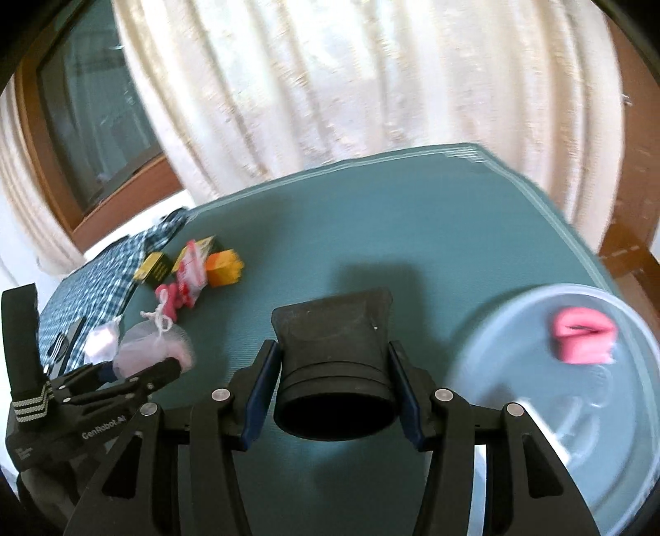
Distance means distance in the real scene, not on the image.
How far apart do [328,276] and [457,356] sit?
0.155 m

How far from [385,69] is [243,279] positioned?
449mm

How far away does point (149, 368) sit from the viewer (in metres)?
0.143

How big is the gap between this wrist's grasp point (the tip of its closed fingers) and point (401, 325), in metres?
0.098

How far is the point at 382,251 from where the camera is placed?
280 millimetres

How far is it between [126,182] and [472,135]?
960mm

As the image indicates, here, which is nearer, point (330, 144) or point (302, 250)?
point (302, 250)

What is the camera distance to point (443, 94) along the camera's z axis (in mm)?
388

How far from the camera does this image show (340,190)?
41.6cm

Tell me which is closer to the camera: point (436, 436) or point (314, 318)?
point (436, 436)

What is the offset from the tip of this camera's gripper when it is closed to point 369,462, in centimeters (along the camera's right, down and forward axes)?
(2.5, 8.6, 0.7)

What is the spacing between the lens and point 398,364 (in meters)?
0.096

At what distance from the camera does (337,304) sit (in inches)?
5.06

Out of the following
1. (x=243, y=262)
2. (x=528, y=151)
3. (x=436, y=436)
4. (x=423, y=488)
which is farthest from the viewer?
(x=528, y=151)

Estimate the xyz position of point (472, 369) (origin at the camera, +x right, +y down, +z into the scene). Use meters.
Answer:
(0.087, 0.056, 0.132)

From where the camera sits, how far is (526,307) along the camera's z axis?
14.4 centimetres

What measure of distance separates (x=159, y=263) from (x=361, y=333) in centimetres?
39.6

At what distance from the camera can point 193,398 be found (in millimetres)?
204

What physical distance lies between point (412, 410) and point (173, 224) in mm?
599

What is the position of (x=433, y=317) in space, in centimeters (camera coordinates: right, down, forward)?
(8.8, 3.3, 20.3)

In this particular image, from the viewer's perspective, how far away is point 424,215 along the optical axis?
0.307 meters

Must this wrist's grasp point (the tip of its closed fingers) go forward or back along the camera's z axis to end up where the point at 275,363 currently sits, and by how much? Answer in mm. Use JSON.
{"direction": "back", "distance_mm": 25}

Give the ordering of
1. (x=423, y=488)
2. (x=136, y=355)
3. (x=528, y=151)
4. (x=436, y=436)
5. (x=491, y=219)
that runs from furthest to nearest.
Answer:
(x=528, y=151)
(x=491, y=219)
(x=136, y=355)
(x=423, y=488)
(x=436, y=436)

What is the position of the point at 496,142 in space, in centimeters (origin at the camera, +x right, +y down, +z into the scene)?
(38.1, -31.6, 43.0)

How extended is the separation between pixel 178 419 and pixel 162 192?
73.0 cm

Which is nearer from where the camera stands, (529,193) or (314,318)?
(314,318)

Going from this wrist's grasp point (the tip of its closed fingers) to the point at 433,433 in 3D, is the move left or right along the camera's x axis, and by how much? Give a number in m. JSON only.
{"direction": "right", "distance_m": 0.030}
